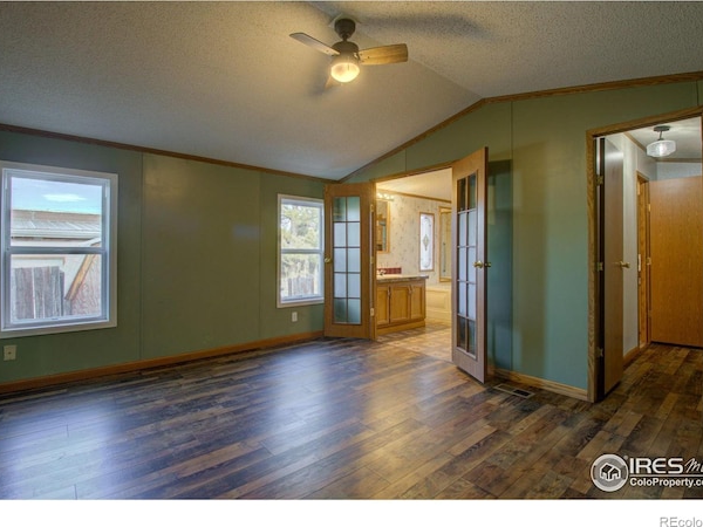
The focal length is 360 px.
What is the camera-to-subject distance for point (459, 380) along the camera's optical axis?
11.2 ft

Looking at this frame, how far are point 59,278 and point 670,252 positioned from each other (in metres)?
7.01

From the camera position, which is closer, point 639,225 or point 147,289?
point 147,289

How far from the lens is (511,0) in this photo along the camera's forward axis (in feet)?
6.63

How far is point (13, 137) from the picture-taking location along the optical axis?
3215 millimetres

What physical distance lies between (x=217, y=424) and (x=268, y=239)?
8.64 ft

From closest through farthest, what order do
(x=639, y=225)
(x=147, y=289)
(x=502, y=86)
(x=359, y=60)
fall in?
(x=359, y=60) < (x=502, y=86) < (x=147, y=289) < (x=639, y=225)

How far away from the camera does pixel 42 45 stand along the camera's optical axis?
2.34 metres

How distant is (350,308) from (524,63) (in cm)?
350

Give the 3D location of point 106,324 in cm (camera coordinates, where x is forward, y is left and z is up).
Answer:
(360, 241, -61)

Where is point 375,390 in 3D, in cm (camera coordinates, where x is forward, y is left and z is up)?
(317, -21, -112)

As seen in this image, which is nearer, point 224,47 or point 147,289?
point 224,47

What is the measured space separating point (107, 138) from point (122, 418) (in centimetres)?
259

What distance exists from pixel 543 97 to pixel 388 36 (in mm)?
1605

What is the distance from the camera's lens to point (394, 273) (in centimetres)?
640

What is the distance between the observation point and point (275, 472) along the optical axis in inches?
77.9

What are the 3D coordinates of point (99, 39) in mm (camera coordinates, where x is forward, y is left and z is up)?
(2336, 1605, 1428)

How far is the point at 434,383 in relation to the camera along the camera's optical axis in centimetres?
332

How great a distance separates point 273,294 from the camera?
4.79 metres

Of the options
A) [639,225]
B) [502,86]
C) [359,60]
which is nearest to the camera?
[359,60]

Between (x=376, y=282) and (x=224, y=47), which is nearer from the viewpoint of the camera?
(x=224, y=47)

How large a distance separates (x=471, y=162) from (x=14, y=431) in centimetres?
414

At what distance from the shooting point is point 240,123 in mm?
3552
